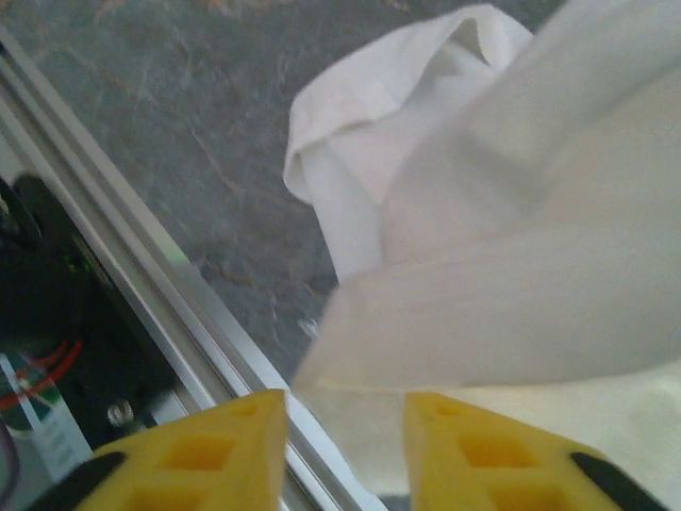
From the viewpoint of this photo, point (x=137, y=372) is 0.234 m away.
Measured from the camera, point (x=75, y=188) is 0.285 m away.
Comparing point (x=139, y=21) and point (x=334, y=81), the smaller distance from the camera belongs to point (x=334, y=81).
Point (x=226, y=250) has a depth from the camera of 0.232 m.
